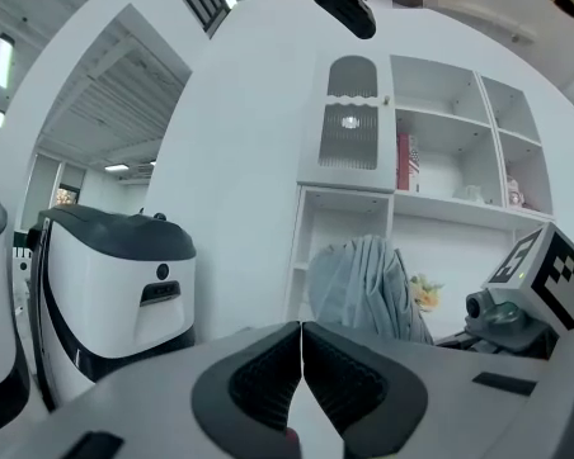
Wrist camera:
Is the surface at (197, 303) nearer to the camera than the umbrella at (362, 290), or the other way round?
the umbrella at (362, 290)
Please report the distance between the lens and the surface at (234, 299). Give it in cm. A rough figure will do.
87cm
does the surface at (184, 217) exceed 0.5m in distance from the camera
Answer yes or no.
yes
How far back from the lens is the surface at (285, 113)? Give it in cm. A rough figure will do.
94cm
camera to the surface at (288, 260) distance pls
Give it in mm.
565mm
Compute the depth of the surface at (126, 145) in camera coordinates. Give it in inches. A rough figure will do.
120in
